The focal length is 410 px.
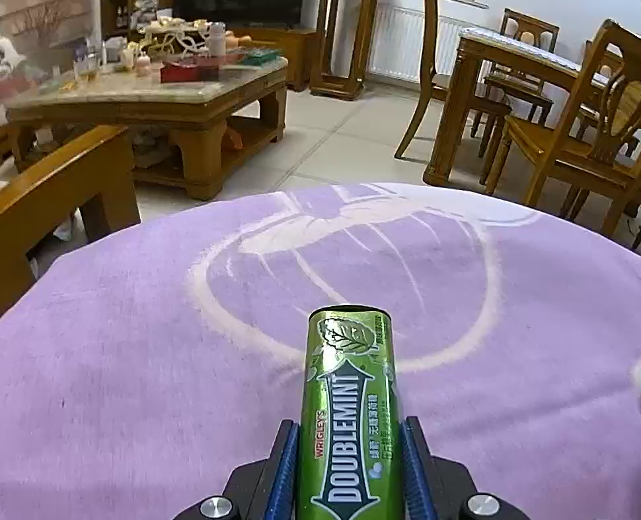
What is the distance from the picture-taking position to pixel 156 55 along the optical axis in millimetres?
1712

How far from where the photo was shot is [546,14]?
246.2cm

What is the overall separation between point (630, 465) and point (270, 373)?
6.74 inches

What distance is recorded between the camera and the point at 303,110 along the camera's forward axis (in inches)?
104.35

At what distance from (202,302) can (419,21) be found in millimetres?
3438

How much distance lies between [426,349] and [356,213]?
109 millimetres

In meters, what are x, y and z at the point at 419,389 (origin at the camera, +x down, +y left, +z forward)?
(0.053, -0.041, 0.159)

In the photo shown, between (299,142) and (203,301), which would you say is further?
(299,142)

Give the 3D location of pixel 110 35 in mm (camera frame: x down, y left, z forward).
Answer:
(-2342, 2103, 3269)

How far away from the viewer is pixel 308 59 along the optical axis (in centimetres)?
294.0

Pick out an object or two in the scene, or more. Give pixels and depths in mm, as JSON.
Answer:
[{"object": "green Doublemint gum container", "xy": [350, 425], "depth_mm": 113}, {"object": "wooden coffee table", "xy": [149, 102], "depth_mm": 1433}, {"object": "purple tablecloth", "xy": [96, 386], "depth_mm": 148}]

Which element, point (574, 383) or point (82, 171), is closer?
point (574, 383)

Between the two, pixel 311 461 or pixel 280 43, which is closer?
pixel 311 461

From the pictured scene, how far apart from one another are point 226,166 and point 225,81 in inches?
15.12

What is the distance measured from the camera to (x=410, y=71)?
123.40 inches

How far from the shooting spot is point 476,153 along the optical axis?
2.388 metres

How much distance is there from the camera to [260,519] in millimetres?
71

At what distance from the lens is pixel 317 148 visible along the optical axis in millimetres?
2165
